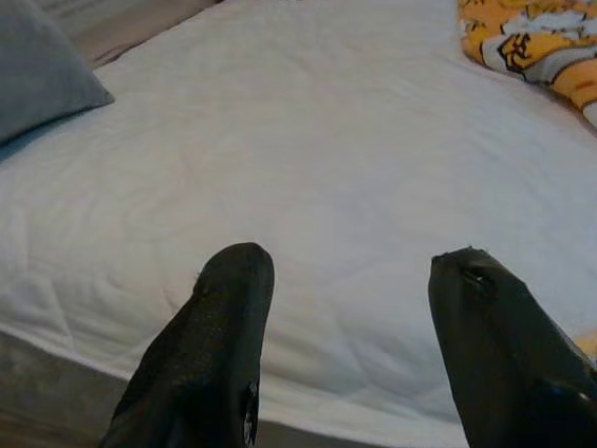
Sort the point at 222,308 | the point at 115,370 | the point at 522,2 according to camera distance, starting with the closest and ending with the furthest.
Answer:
1. the point at 222,308
2. the point at 115,370
3. the point at 522,2

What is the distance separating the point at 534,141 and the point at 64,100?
0.698m

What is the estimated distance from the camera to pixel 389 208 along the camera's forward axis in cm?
44.4

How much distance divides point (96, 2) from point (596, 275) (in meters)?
1.099

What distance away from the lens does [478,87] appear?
0.636 m

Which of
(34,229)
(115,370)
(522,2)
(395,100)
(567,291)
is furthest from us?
(522,2)

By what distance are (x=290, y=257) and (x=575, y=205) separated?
0.284 meters

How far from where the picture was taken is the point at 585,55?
0.533 metres

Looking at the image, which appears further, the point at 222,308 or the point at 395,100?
the point at 395,100

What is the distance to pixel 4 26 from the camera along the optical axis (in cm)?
65.3

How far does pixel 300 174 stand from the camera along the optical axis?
513 millimetres

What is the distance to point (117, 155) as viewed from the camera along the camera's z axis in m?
0.609

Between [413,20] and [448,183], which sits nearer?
[448,183]

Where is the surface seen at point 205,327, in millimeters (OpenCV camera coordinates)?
(-15, 16, 68)

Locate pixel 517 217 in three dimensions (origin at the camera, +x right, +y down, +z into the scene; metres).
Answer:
(0.213, -0.007, 0.408)

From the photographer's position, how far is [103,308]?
426mm

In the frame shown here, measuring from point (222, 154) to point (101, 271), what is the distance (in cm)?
21.2

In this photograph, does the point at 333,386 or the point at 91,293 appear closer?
the point at 333,386

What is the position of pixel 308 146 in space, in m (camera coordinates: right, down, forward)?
(0.013, -0.100, 0.560)

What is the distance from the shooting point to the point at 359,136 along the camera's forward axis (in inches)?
22.16

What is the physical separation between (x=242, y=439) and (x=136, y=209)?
18.50 inches

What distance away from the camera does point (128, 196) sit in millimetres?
527

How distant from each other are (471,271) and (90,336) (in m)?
0.427
